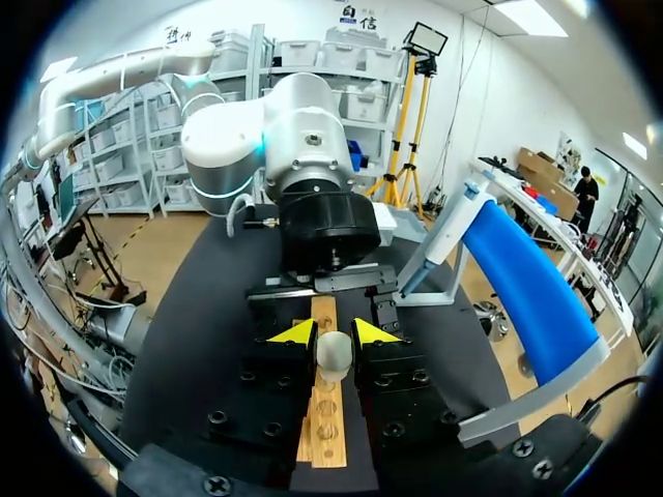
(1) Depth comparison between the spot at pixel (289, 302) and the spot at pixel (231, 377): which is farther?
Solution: The spot at pixel (289, 302)
